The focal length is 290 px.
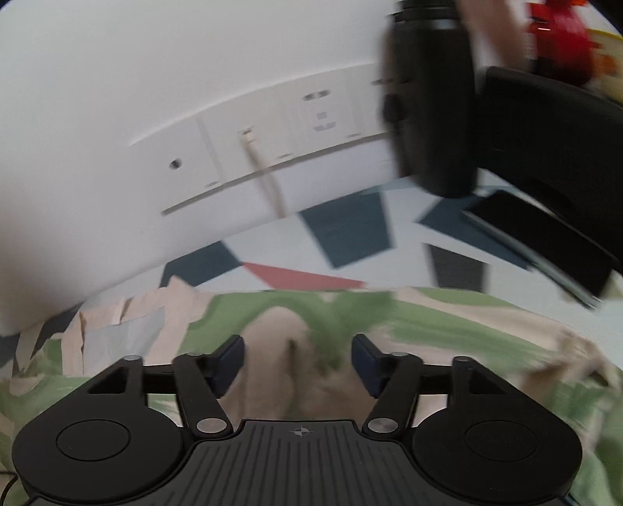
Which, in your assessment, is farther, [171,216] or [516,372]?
[171,216]

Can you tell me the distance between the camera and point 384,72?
0.28 m

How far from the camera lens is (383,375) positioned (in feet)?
0.29

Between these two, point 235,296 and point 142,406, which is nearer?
point 142,406

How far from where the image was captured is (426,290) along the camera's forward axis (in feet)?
0.67

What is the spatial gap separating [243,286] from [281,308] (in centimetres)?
6.0

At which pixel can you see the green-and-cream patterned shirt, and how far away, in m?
(428, 323), 0.184 m

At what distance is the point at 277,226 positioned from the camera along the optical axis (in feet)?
1.11

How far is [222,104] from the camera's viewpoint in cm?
26.5

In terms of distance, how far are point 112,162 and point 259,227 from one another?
0.20 meters

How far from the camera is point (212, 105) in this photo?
26.4cm

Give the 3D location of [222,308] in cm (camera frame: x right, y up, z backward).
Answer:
(-6.7, -3.3, -25.3)

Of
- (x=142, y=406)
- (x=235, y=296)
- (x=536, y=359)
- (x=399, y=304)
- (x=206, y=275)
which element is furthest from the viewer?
(x=206, y=275)

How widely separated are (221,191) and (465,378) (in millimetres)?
313

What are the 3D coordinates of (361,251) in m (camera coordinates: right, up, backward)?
(0.060, 0.018, -0.269)

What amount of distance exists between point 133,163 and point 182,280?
0.15 meters

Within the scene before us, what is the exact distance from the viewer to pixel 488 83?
0.25m

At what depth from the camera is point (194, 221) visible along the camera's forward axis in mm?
339
